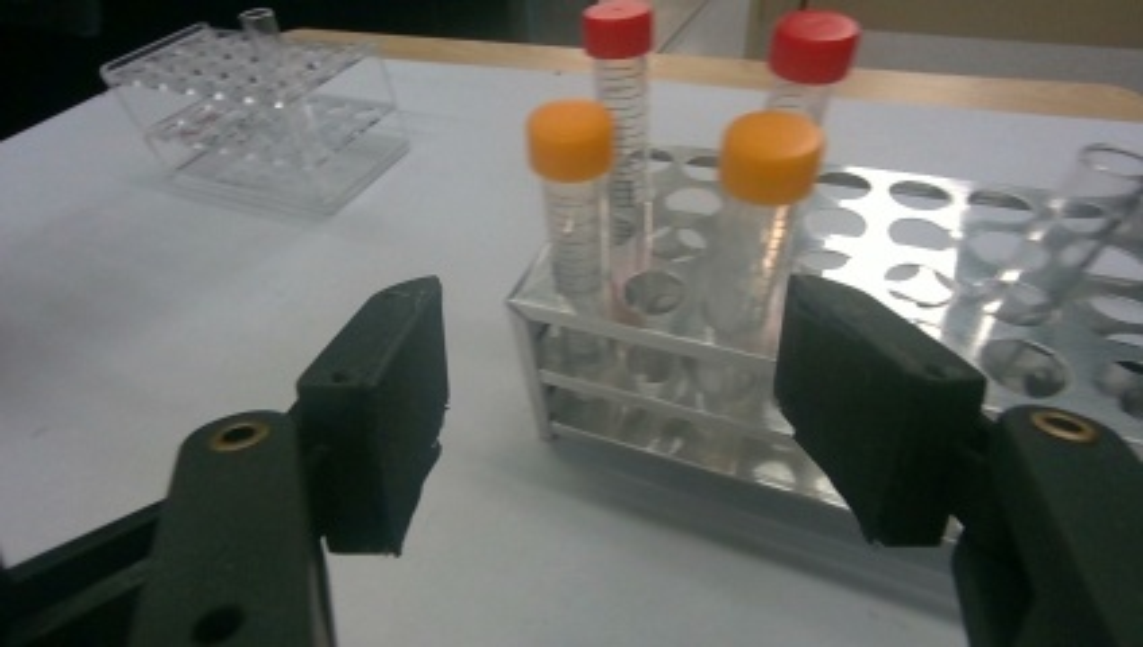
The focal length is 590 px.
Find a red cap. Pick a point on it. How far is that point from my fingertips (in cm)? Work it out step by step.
Where the fingertips would meet: at (617, 357), depth ≈ 11.2 cm
Red cap: at (815, 33), depth ≈ 14.3 cm
Forward = object depth - fingertip depth = 14.3 - 11.2 = 3.1 cm
Right of the fingertips ≈ 5.1 cm
Down from the fingertips ≈ -7.8 cm
Total distance = √(forward² + right² + down²) = √(3.1² + 5.1² + (-7.8)²) = 9.8 cm
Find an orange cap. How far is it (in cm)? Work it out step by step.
Location: (772, 141)
Opposite edges: (721, 157), (820, 157)
Span in pixels = 820 - 721 = 99 px
Actual span ≈ 2.0 cm
Distance from the camera = focal length · actual span / span in pixels = 590 · 2.0 / 99 = 11.9 cm
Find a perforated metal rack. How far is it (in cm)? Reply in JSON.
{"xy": [656, 389], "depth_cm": 18.3}
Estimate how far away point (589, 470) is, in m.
0.216
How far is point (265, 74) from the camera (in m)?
0.334
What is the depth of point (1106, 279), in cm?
15.3
